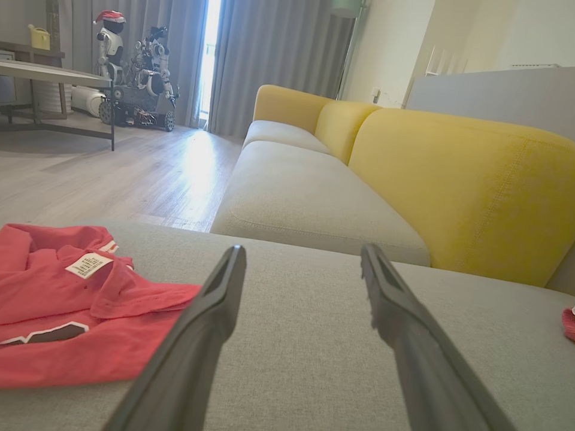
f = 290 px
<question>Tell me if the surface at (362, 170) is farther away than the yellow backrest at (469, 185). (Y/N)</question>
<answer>Y</answer>
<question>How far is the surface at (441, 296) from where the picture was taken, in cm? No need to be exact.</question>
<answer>Its depth is about 43 centimetres.</answer>
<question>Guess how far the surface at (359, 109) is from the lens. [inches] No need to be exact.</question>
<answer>I'd estimate 70 inches.</answer>
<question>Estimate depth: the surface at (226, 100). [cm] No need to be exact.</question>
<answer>Around 353 centimetres.</answer>
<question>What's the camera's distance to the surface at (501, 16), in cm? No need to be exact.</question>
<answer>147 centimetres.</answer>
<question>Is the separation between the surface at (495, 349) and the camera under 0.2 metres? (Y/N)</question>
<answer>N</answer>
